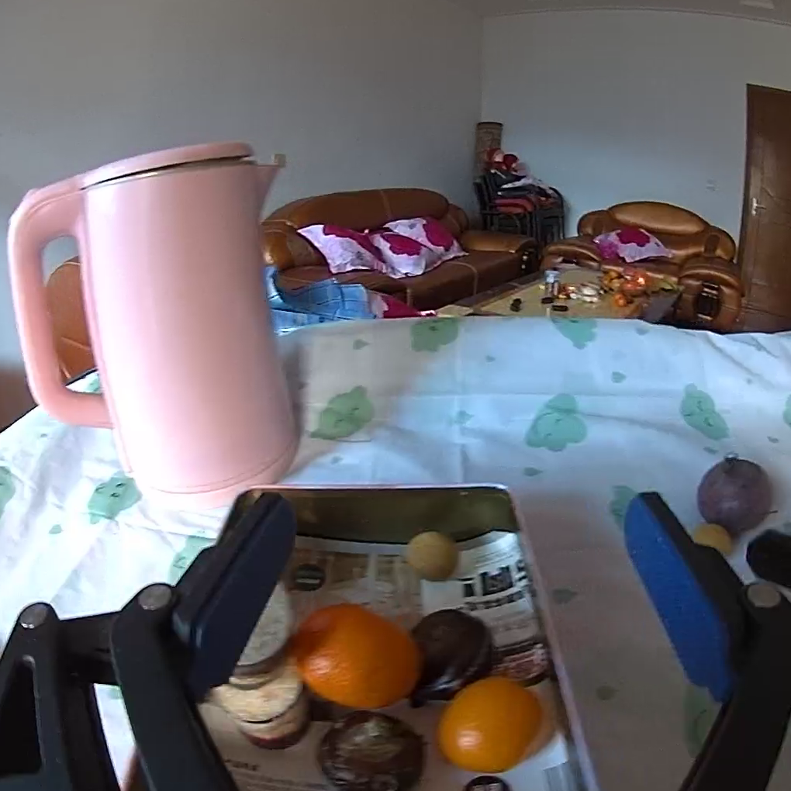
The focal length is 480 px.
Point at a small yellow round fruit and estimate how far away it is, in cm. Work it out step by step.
Pixel: (430, 552)
Edge pixels: (414, 536), (452, 574)
Apparent size = sqrt((452 - 414)**2 + (574 - 536)**2) = 54 px
Real size ~ 2.8 cm
Depth = focal length * real size / apparent size = 480 * 2.8 / 54 = 24.9 cm
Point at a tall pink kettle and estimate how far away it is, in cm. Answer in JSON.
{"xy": [192, 402], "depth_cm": 26.3}
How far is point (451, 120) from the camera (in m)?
3.985
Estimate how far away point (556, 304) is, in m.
1.906
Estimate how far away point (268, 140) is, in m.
2.487
